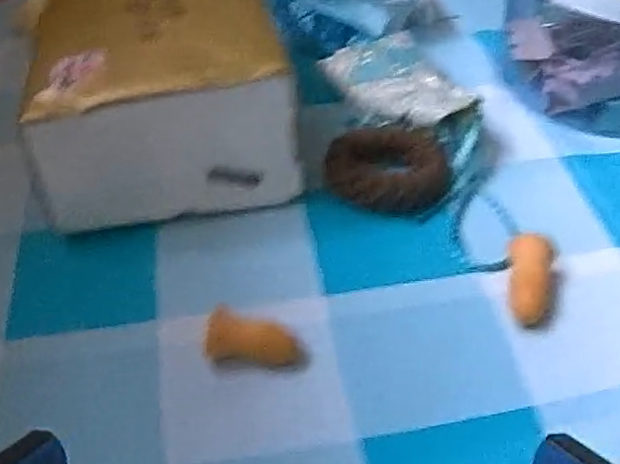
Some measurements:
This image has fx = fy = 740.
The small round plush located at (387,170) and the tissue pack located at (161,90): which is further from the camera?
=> The small round plush is more distant.
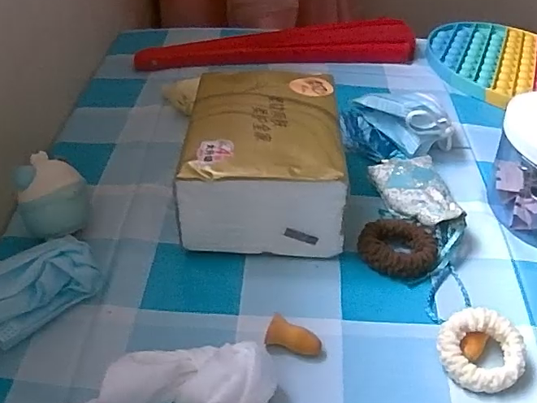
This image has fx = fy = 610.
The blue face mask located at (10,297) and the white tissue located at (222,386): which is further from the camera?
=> The blue face mask is more distant.
